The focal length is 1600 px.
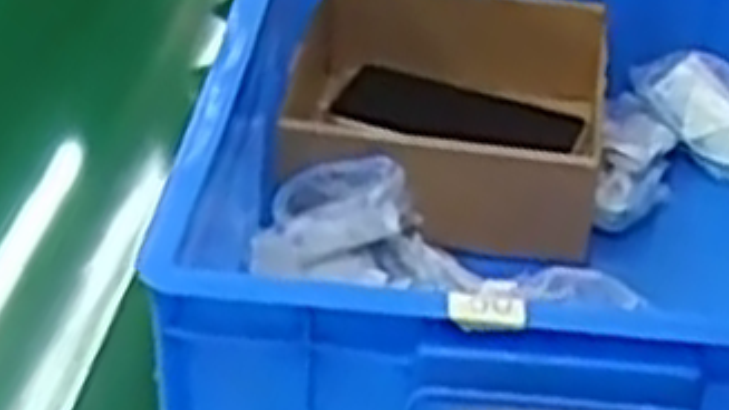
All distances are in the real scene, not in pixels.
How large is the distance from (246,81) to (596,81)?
0.892 ft

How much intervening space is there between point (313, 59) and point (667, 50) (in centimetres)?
23.1

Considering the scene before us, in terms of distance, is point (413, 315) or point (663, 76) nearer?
point (413, 315)

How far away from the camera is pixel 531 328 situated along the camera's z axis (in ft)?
2.07

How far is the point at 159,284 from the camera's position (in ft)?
2.13

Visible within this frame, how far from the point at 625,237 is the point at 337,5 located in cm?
25.2

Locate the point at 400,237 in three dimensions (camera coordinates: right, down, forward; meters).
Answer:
(0.020, 0.018, 0.876)

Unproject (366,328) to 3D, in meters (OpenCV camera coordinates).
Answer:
(0.001, 0.049, 0.643)

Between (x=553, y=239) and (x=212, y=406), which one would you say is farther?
(x=553, y=239)

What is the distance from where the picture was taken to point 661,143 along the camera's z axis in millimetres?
977

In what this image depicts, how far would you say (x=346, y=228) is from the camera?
878 mm

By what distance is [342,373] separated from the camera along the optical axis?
66.3 centimetres

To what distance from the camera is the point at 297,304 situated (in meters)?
0.64

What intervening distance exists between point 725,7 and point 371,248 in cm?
28.4

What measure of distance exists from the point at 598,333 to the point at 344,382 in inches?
4.32

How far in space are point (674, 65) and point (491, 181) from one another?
0.616ft

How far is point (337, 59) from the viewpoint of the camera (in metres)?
1.08

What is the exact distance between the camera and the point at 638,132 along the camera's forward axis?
99.4 centimetres

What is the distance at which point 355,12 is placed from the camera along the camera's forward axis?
3.457 feet

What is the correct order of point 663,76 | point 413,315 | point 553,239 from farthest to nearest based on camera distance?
point 663,76 > point 553,239 > point 413,315

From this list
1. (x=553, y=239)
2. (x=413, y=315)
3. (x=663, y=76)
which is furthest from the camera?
(x=663, y=76)

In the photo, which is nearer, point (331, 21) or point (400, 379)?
point (400, 379)

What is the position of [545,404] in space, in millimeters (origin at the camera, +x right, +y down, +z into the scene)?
(74, 82, 654)
